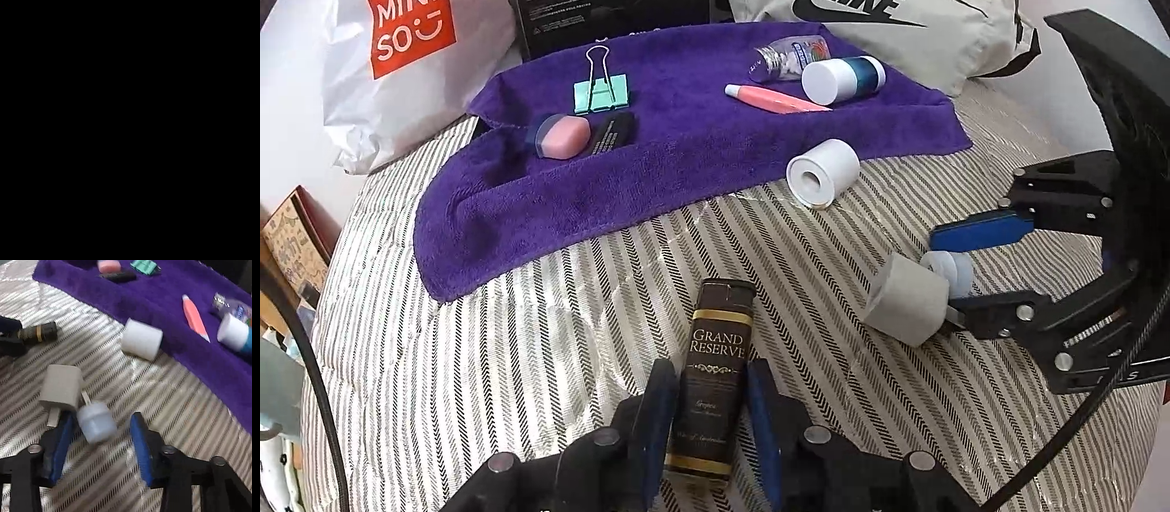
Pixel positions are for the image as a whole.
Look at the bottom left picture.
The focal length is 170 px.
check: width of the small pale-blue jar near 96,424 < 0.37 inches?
No
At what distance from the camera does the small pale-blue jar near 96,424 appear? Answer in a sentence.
From where the picture was taken, the small pale-blue jar near 96,424 is about 4.2 inches away.
